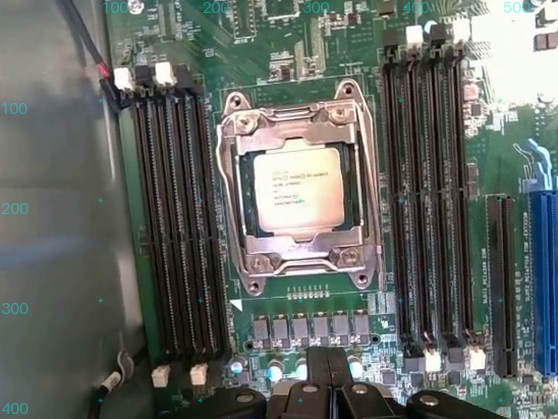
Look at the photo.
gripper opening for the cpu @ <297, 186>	4.4cm
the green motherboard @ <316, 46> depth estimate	19.4cm
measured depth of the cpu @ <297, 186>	19.5cm
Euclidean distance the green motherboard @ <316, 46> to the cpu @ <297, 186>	6.9cm
